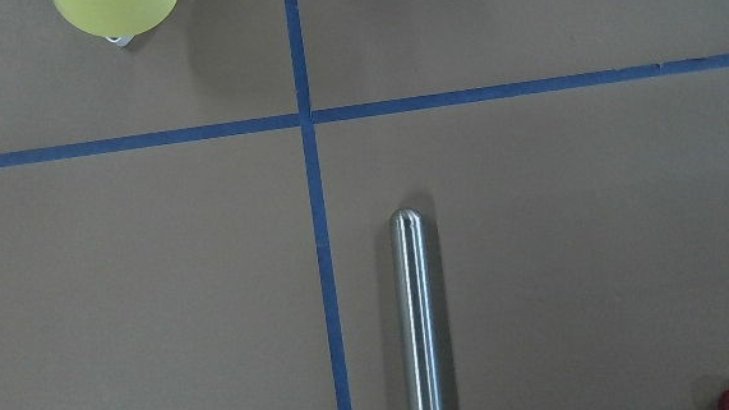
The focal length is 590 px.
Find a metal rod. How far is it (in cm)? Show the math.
Pixel: (421, 368)
Edge pixels: (401, 323), (433, 320)
Size in the image = √((433 − 401)² + (323 − 320)²) = 32 px
Physical size ≈ 2.2 cm
Distance from the camera = focal length × physical size ÷ size in the image = 590 × 2.2 ÷ 32 = 40.6 cm
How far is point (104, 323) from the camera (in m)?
0.422
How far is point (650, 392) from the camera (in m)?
0.419
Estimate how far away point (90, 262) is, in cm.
42.6
